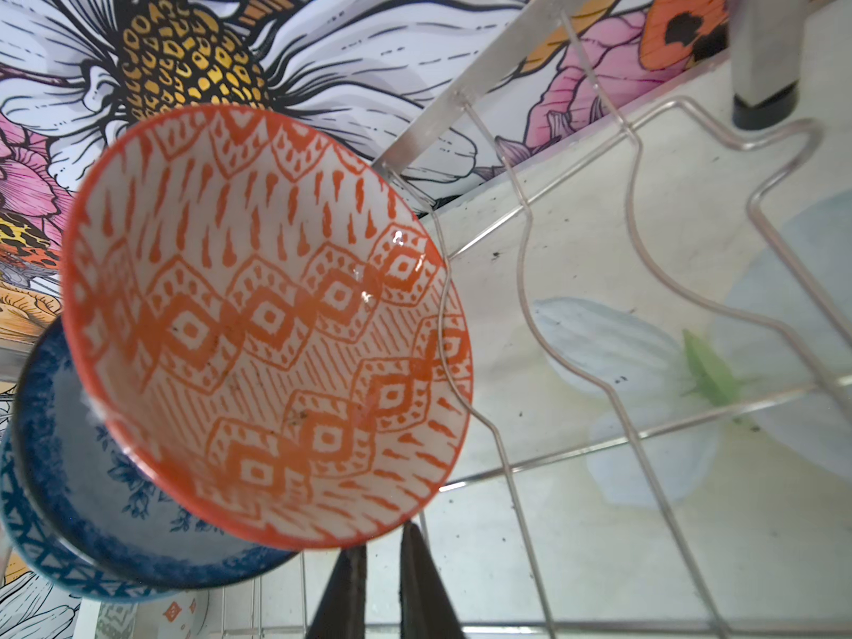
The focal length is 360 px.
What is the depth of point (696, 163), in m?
0.138
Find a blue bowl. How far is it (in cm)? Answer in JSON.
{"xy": [165, 562], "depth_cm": 12.0}
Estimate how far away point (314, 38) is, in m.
0.160
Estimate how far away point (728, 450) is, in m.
0.112
